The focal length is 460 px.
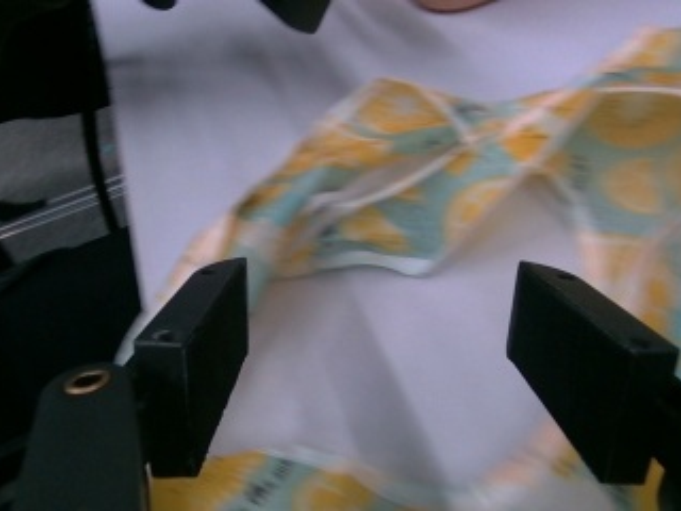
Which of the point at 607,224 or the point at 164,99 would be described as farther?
the point at 164,99

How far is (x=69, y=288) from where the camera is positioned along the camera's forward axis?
30.6cm

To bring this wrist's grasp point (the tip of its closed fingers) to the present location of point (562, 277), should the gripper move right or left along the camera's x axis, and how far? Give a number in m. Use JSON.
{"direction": "right", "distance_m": 0.037}

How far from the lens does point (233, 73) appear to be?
0.961ft

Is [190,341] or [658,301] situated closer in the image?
[190,341]

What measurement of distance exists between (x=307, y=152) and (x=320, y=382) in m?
0.10

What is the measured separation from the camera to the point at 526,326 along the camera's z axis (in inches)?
3.81

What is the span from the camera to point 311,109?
25.8 centimetres

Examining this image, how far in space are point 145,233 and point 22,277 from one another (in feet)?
0.53

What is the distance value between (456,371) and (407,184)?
0.272ft

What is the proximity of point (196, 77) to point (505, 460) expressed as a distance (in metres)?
0.28

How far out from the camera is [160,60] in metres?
0.32

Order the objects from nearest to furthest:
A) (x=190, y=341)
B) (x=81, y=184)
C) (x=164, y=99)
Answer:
(x=190, y=341) → (x=164, y=99) → (x=81, y=184)

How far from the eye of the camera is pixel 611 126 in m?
0.20

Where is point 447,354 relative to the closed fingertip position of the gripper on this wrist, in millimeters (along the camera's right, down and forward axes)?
(30, 28, 49)

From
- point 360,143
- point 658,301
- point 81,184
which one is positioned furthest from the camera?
point 81,184

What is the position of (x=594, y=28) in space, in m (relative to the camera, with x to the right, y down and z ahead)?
(0.144, -0.128, 0.262)

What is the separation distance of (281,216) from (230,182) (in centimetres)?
6.0

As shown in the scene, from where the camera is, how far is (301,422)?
0.16 meters

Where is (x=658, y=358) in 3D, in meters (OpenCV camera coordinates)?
(0.045, 0.015, 0.066)

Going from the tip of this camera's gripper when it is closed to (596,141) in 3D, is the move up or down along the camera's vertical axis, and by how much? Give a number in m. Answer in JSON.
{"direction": "up", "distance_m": 0.055}

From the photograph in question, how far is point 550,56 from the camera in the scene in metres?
0.25

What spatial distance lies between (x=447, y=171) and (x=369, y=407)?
0.350ft

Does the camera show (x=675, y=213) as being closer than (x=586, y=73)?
Yes

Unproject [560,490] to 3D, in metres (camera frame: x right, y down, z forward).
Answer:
(0.062, 0.067, 0.131)

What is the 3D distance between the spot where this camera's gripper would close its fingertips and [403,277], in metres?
0.07

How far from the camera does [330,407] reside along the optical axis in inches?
6.19
